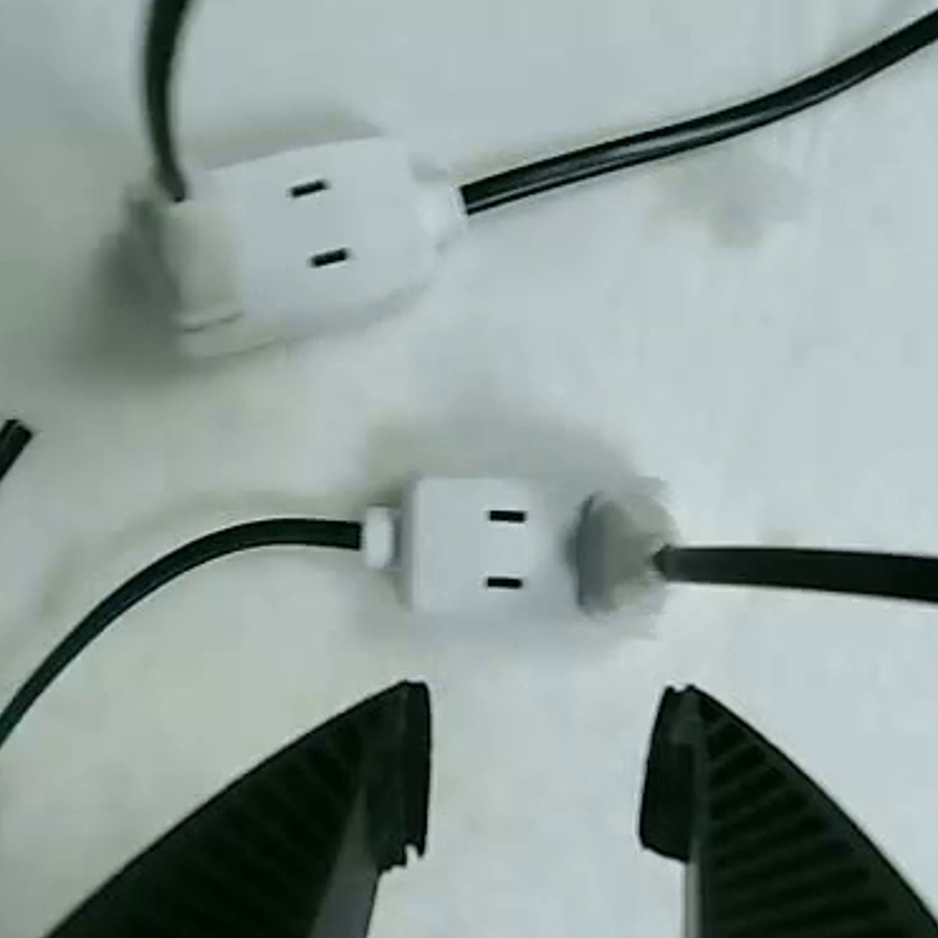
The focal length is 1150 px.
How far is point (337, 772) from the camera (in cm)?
11.8
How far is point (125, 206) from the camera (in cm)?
20.8
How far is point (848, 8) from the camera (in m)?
0.21
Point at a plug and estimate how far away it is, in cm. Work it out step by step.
Location: (304, 241)
Edge pixels: (159, 277), (458, 202)
Span in pixels = sqrt((458 - 159)^2 + (277 - 202)^2) = 308 px
Physical span ≈ 5.3 cm
Distance = focal length * physical span / span in pixels = 1150 * 5.3 / 308 = 19.8 cm
